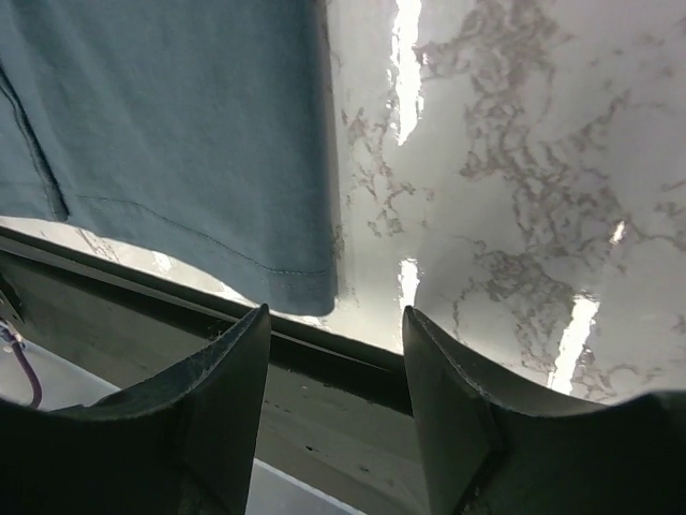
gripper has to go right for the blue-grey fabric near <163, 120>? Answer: No
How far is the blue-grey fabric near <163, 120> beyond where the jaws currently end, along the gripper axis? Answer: Approximately 55 millimetres
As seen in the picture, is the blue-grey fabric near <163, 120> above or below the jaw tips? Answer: Above
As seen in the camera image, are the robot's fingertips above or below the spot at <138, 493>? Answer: Above
